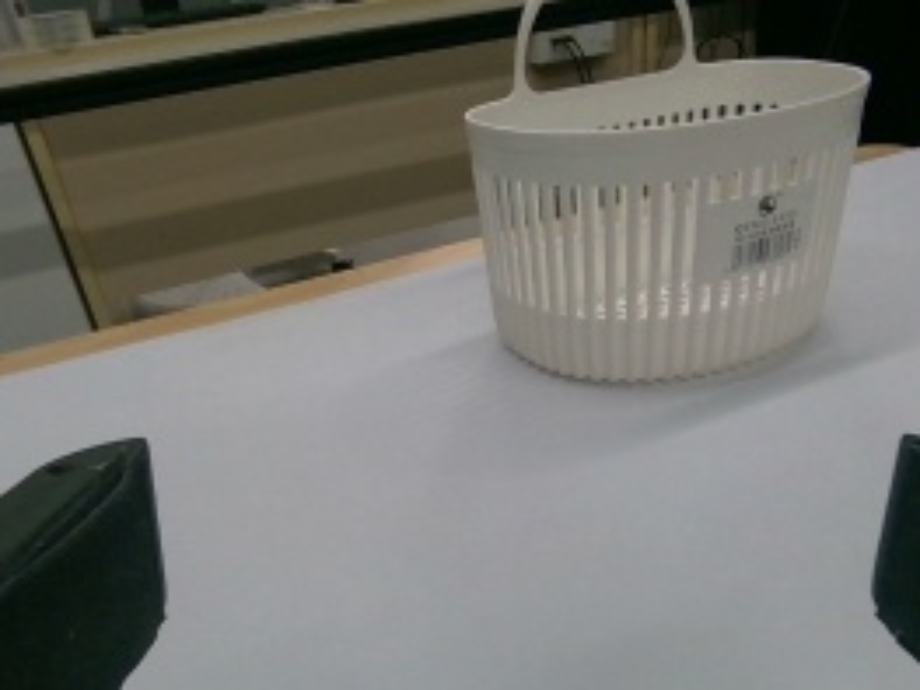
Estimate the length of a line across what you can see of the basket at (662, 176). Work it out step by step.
Real size ≈ 14.8 cm
Edge pixels: (472, 157), (839, 231)
Size in pixels = sqrt((839 - 472)^2 + (231 - 157)^2) = 374 px
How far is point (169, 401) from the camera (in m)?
0.35
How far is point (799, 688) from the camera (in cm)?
17.8
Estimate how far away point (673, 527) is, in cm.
23.2
